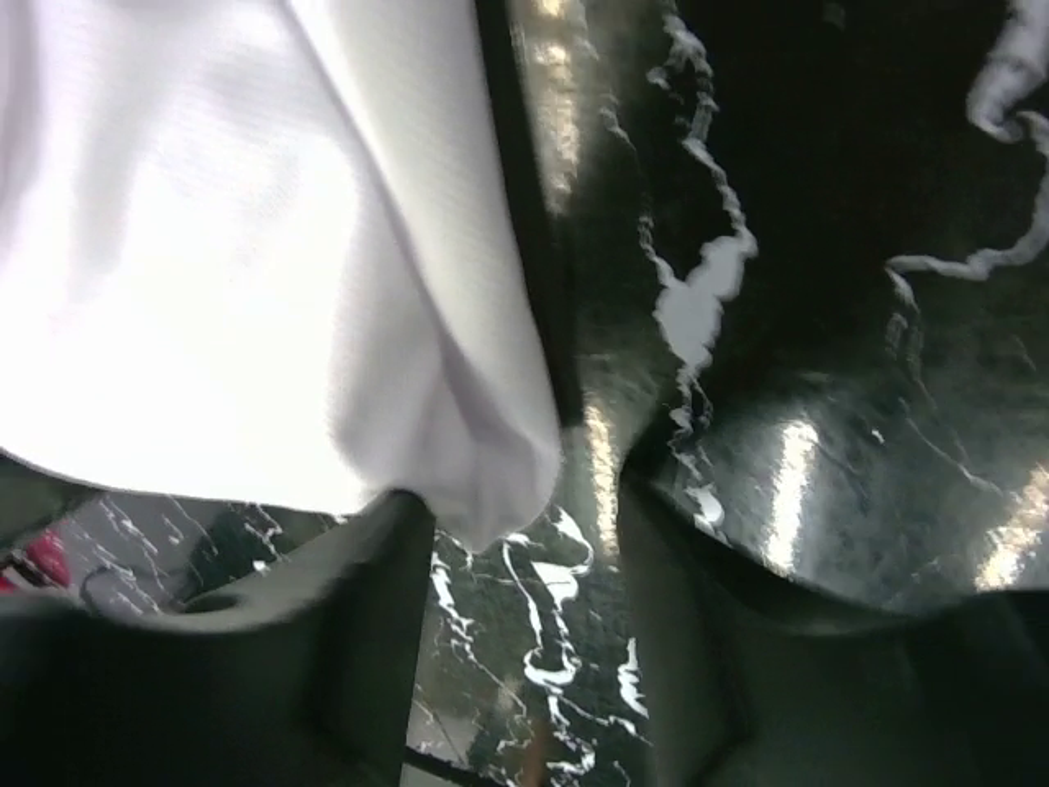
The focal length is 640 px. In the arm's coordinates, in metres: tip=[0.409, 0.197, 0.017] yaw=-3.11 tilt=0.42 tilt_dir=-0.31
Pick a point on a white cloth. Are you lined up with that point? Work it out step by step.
White cloth: at (264, 304)
Spot straight below the gripper: (524, 481)
Gap right in the picture ≈ -0.058 m
Gap up in the picture ≈ 0.039 m
Picture right, in the arm's axes = (cos(yaw), sin(yaw)) = (cos(-3.11), sin(-3.11)) = (-1.000, -0.032)
Picture up, in the arm's axes = (-sin(yaw), cos(yaw)) = (0.032, -1.000)
Move = gap right × picture right + gap up × picture up = -0.058 × (-1.000, -0.032) + 0.039 × (0.032, -1.000) = (0.059, -0.037) m
Goal = tip + move = (0.409, 0.197) + (0.059, -0.037) = (0.468, 0.160) m
Distance to move = √(0.059² + (-0.037)²) = 0.070 m
Lined up (within 0.02 m)? 0.070 ≥ 0.02, so no
